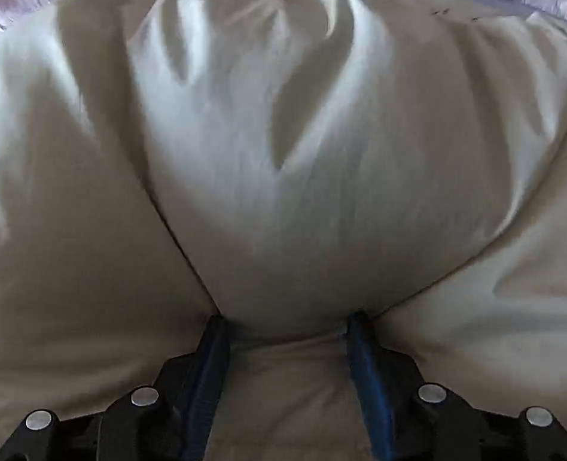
| the spot at pixel (439, 139) z-depth | 8.4 centimetres. |
| the spot at pixel (4, 146) z-depth | 8.0 centimetres. |
| the spot at pixel (0, 138) z-depth | 8.0 centimetres. |
| the spot at pixel (44, 242) z-depth | 8.6 centimetres. |
| the spot at pixel (418, 163) z-depth | 8.5 centimetres. |
